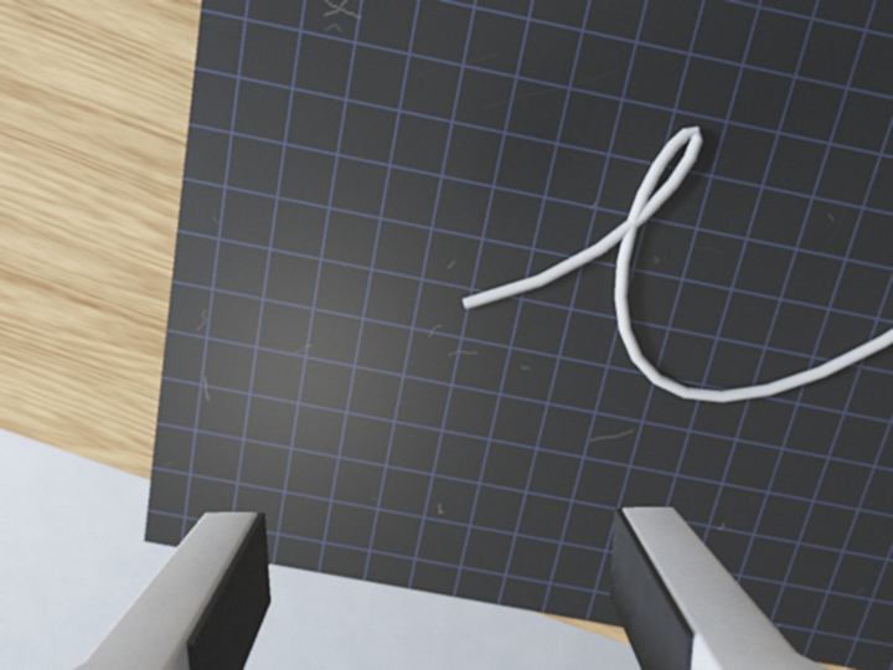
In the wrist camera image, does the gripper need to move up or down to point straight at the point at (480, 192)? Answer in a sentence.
It has to go up to point at the point at (480, 192).
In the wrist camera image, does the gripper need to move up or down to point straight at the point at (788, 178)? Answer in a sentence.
It has to go up to point at the point at (788, 178).
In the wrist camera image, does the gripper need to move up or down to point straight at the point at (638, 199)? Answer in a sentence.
It has to go up to point at the point at (638, 199).
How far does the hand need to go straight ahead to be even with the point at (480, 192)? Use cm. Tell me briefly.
21.4 centimetres from the fingertips.
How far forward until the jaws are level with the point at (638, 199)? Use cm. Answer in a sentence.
It's 20.8 centimetres.
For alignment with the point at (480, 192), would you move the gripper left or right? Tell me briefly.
Easy: right.
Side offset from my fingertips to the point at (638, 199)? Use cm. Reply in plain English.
9.7 centimetres to the right to line up with the point at (638, 199).
